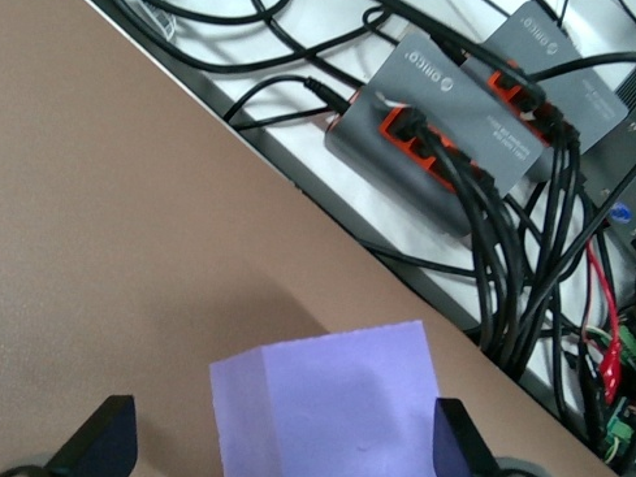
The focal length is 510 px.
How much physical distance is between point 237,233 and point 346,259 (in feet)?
0.180

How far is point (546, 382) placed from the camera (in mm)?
292

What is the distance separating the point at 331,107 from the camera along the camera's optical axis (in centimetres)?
25.6

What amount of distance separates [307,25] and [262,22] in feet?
0.096

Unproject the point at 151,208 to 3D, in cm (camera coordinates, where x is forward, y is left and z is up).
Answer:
(20.6, 6.8, 1.2)

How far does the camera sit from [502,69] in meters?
0.221

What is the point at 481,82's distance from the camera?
0.299m

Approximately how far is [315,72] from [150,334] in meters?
0.170

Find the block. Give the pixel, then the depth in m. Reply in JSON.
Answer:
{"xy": [338, 426], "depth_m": 0.149}

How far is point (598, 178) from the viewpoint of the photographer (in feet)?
1.108

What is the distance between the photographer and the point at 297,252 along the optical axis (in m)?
0.231

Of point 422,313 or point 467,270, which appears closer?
point 422,313

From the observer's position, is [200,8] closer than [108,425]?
No

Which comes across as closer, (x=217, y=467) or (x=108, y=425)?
(x=108, y=425)

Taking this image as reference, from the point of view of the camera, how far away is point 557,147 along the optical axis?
264 mm

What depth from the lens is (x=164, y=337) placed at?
0.193 meters

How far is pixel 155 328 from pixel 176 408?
3.1 cm

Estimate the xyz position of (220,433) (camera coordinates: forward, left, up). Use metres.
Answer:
(0.189, 0.037, -0.073)
